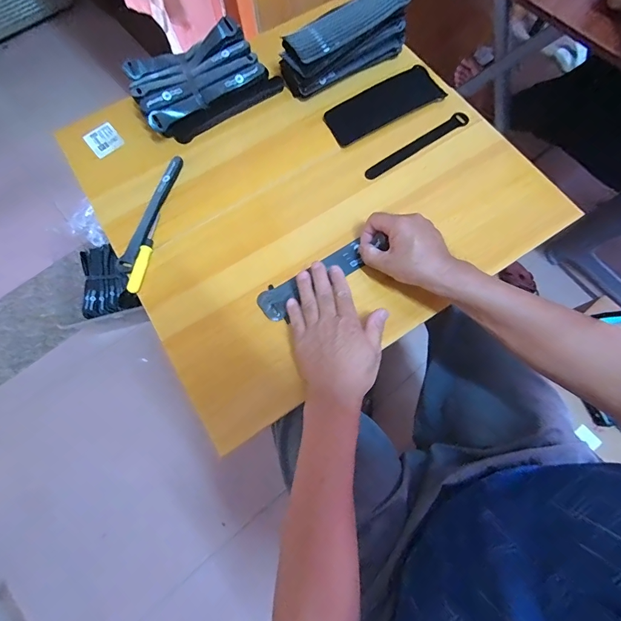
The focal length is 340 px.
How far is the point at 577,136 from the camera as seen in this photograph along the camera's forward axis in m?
0.768

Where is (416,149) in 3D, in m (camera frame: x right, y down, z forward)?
(0.166, -0.254, 0.542)

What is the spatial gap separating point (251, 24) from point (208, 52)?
188 millimetres

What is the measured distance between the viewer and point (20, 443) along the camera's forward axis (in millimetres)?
925

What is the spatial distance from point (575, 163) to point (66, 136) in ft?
3.422

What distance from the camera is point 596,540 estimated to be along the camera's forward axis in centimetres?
25.2

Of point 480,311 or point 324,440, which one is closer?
point 324,440

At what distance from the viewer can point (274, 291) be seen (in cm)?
47.5

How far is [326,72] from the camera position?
55.5cm

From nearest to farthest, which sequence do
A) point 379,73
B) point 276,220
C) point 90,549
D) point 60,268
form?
1. point 276,220
2. point 379,73
3. point 90,549
4. point 60,268

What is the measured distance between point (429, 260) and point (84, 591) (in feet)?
3.358

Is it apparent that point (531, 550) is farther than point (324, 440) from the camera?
No

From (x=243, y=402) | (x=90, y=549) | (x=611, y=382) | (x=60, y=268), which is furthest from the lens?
(x=60, y=268)

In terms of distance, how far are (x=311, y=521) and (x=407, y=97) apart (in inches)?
24.95

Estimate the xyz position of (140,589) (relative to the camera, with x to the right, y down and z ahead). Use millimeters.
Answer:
(-390, 641, 792)

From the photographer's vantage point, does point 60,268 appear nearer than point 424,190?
No

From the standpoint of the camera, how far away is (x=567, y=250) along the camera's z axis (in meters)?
0.948

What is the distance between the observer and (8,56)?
1.298 metres

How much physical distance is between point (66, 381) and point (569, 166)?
1.467m

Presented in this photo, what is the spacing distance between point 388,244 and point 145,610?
95.3cm

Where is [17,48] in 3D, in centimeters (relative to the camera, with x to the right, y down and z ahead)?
(-110.6, -98.8, 129.9)

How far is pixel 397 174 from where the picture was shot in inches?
20.61

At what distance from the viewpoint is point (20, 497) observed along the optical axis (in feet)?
2.873
